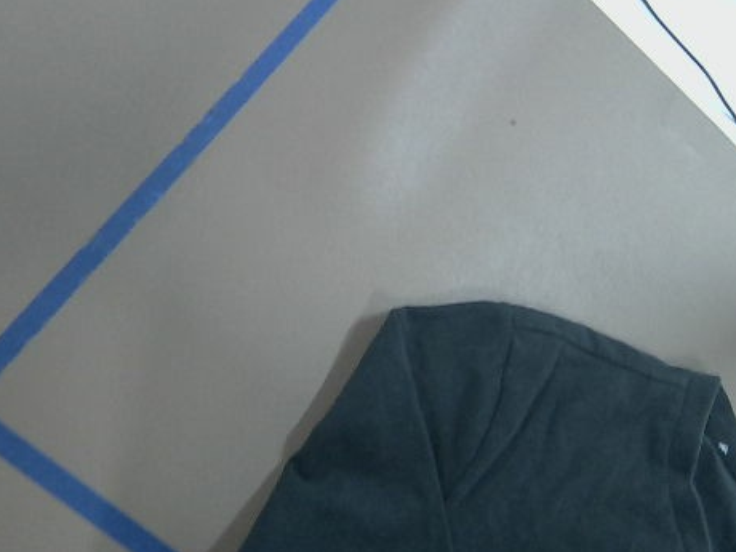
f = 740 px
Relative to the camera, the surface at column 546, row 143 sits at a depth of 16.8 inches.
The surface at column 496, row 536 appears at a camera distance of 13.8 inches.
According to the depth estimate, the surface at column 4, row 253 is 11.4 inches from the camera.
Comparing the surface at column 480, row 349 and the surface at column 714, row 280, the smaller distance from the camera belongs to the surface at column 480, row 349.
